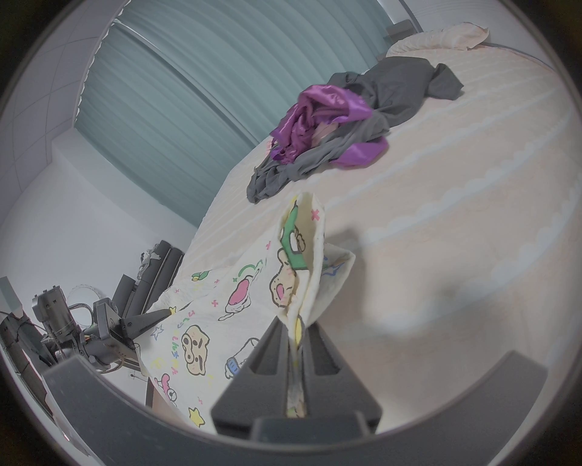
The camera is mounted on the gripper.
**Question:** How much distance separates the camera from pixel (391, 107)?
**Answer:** Its depth is about 188 mm.

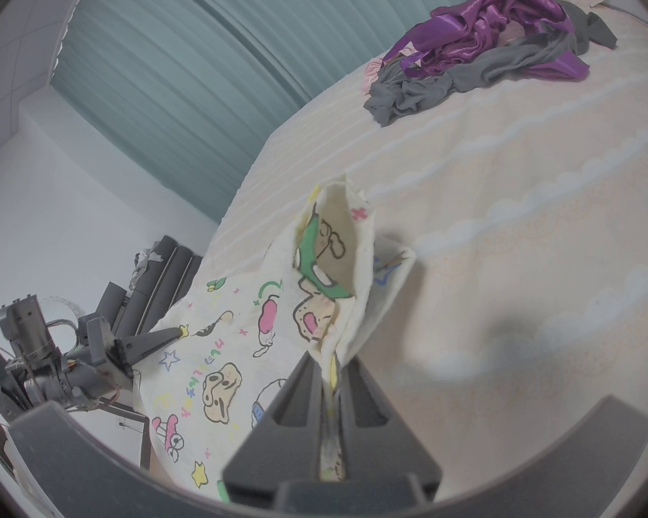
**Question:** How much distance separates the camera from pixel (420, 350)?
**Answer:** Its depth is about 96 mm.

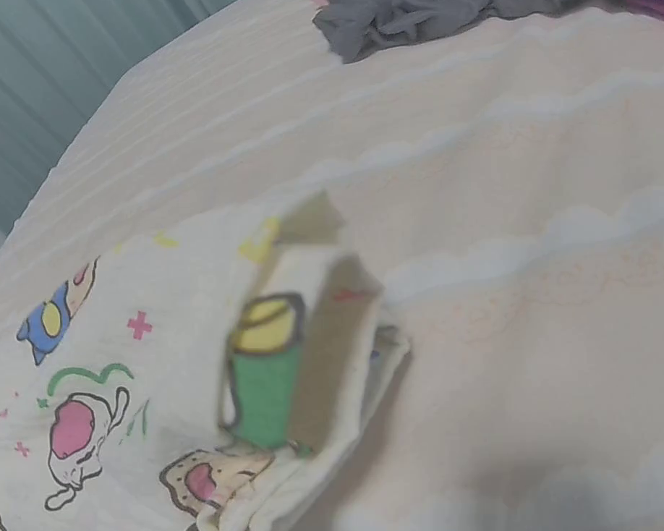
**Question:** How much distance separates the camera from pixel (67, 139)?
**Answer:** Its depth is about 1444 mm.

